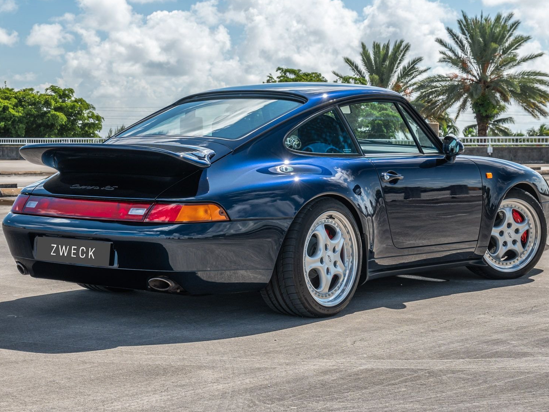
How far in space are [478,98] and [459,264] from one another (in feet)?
122

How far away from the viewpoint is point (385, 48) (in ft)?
158

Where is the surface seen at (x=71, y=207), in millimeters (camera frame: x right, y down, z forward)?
(-1092, 6, 4556)

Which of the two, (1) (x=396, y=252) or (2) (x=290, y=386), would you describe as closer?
(2) (x=290, y=386)

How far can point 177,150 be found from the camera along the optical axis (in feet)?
14.7

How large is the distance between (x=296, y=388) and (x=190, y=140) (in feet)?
6.14

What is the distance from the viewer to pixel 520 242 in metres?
6.34

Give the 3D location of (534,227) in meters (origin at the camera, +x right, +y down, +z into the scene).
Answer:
(1.96, 0.16, 6.39)

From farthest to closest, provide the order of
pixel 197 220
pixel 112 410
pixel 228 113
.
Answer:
pixel 228 113 > pixel 197 220 > pixel 112 410

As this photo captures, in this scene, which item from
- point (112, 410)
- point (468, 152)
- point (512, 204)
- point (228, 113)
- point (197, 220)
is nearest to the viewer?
point (112, 410)

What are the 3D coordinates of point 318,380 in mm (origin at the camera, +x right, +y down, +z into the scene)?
(184, 726, 3543)

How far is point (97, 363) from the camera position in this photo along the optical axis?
3.81 meters

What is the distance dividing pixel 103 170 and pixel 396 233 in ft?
6.07

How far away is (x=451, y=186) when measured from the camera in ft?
18.4

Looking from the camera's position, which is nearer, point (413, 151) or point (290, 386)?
point (290, 386)

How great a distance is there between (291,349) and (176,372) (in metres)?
0.66

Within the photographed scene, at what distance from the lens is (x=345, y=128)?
524 centimetres

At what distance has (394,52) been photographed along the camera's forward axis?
1895 inches

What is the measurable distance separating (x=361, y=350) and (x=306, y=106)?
1652 mm

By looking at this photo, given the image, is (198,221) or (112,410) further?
(198,221)

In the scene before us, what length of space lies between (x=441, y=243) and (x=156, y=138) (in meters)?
1.99

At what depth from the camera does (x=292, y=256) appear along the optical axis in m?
4.56

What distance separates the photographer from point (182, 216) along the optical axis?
426cm
